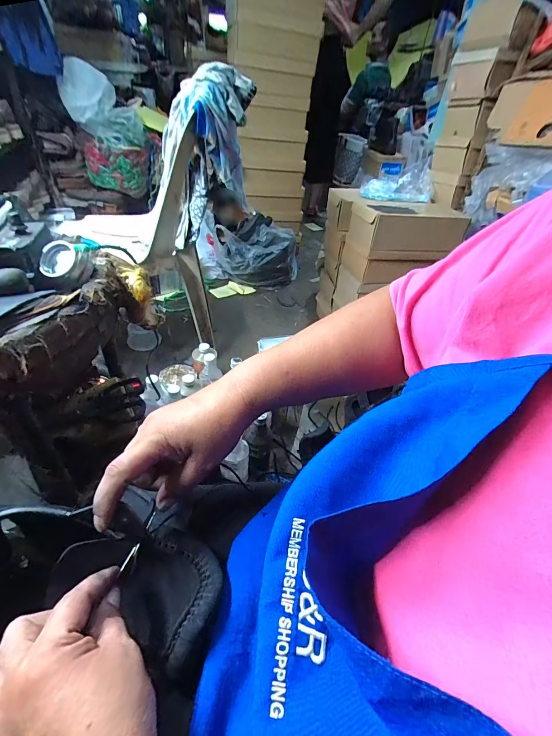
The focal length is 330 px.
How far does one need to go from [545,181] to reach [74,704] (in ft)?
3.049

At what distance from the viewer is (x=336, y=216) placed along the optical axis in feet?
3.769

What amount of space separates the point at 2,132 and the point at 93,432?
3.814 ft

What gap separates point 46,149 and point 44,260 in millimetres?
1343

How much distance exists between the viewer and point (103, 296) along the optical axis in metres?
0.405

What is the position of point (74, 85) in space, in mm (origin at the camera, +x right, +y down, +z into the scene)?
(-759, -1061, 1259)

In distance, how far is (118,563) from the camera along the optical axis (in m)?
0.271

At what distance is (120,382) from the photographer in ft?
1.902

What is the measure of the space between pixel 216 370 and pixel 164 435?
675mm

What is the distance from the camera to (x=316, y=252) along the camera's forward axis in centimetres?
206.2

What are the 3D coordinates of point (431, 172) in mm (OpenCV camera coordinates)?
(549, -691, 1185)

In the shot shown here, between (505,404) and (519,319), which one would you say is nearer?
(505,404)

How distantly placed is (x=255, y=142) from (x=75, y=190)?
81.8 cm

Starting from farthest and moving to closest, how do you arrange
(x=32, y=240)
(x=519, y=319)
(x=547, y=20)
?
(x=547, y=20), (x=32, y=240), (x=519, y=319)

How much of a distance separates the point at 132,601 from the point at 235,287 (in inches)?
54.95

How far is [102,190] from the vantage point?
1.490 m

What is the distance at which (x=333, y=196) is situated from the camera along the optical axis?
1145mm

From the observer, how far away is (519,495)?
138mm

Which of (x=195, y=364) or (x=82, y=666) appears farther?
(x=195, y=364)

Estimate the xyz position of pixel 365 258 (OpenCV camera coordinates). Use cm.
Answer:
(27.2, -33.3, 101.9)

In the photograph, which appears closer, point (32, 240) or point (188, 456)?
point (188, 456)

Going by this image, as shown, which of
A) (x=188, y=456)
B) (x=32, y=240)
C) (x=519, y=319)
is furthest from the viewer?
(x=32, y=240)

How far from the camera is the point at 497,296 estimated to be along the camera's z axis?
179 mm
